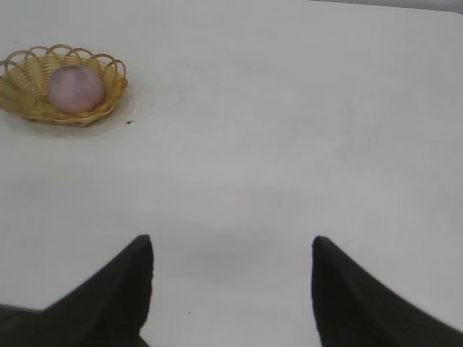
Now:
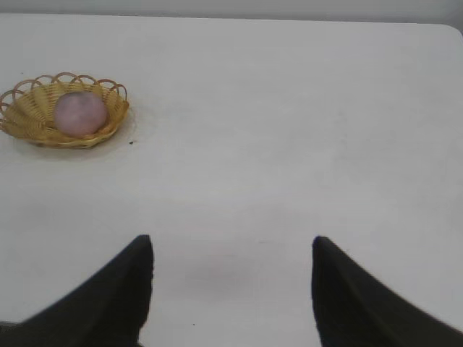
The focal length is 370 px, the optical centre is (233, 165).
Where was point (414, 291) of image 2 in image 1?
[413, 287]
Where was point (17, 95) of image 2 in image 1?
[9, 66]
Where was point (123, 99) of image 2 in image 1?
[121, 76]
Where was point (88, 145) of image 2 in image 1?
[84, 123]
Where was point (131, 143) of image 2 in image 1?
[129, 122]
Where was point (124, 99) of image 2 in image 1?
[123, 76]
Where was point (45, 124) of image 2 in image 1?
[39, 99]
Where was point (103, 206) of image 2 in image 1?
[98, 187]
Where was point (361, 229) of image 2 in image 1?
[362, 222]
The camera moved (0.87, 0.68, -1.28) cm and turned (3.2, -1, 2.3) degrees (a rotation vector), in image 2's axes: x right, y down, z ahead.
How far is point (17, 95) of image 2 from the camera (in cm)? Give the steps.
Same point in image 1: (9, 66)
Lens distortion: small
Without the rotation = (9, 66) rotated by (-3.2, 1, -2.3) degrees = (17, 97)
Disparity in y = 97 - 95 = 2 px, too small to triangulate
Depth by eye ≈ 51.3 cm
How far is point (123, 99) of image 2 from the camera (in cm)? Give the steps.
Same point in image 1: (121, 76)
Lens distortion: small
Without the rotation = (121, 76) rotated by (-3.2, 1, -2.3) degrees = (126, 102)
Disparity in x = 126 - 123 = 3 px, too small to triangulate
Depth by eye ≈ 50.0 cm
